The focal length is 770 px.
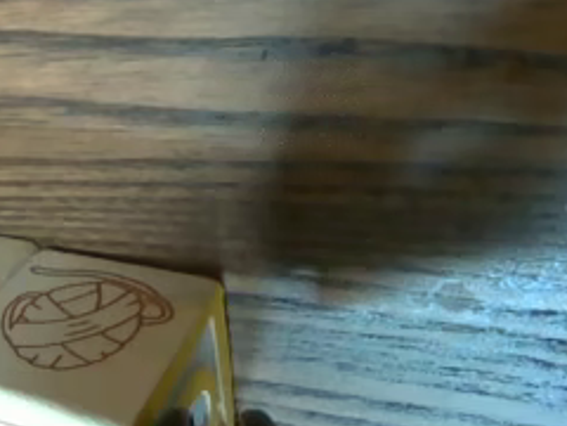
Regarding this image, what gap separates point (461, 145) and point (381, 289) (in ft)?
0.08

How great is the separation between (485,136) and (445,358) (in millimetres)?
34

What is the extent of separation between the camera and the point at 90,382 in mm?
91

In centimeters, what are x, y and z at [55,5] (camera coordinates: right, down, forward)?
(-2.9, -2.7, 9.5)

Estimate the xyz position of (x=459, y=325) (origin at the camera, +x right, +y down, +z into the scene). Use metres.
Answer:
(0.022, 0.014, 0.103)

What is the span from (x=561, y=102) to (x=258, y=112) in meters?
0.03

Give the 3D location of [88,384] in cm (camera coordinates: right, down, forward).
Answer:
(-2.3, 2.0, 9.1)

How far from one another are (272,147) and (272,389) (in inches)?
1.65

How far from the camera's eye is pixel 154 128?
0.10m

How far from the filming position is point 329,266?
0.10 m

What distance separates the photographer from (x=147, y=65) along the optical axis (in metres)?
0.10

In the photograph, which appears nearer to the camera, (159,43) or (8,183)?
(159,43)

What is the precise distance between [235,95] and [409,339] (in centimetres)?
4.1

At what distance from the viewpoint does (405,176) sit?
93mm

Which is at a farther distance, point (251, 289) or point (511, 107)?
point (251, 289)

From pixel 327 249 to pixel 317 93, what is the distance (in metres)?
0.02

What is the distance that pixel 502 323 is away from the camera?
0.330 ft

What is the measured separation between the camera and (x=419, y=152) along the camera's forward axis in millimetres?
91

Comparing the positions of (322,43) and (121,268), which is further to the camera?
(121,268)

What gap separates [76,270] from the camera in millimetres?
112

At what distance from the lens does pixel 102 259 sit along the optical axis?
0.12 meters
